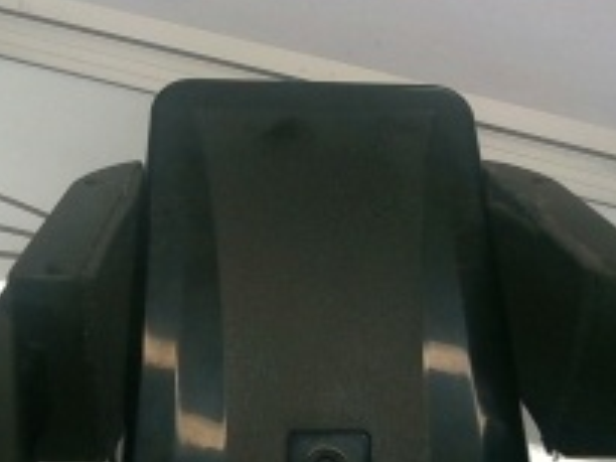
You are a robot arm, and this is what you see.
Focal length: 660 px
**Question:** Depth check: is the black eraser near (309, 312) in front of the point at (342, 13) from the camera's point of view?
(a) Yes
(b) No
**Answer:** (a)

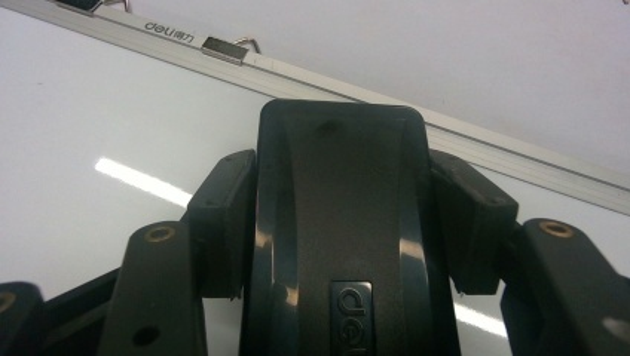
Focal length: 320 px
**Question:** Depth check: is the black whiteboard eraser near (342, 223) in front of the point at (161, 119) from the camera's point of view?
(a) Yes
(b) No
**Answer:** (a)

